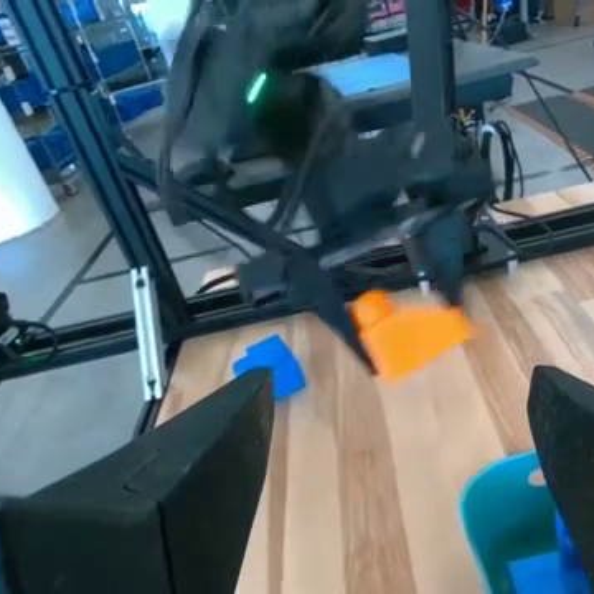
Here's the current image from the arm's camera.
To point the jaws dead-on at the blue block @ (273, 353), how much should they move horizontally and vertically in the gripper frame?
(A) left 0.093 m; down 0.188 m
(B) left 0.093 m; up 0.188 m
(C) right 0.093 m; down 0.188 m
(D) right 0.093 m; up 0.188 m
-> (A) left 0.093 m; down 0.188 m
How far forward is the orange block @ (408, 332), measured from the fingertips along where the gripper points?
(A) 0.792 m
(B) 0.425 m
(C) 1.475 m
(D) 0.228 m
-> (D) 0.228 m
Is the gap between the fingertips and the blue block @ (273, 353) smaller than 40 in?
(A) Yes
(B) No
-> (A) Yes
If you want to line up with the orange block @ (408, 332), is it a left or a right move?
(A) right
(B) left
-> (A) right
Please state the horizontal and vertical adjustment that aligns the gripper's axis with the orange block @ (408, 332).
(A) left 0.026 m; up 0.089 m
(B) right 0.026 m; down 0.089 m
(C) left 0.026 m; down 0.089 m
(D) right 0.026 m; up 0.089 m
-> (B) right 0.026 m; down 0.089 m
